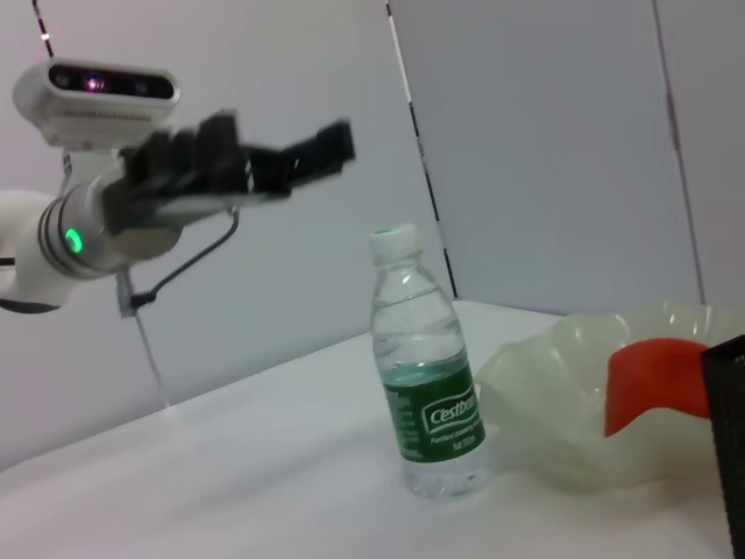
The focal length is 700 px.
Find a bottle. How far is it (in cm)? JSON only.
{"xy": [417, 337], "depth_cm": 44.2}
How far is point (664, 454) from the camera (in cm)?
39.5
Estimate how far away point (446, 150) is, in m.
0.895
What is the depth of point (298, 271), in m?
0.898
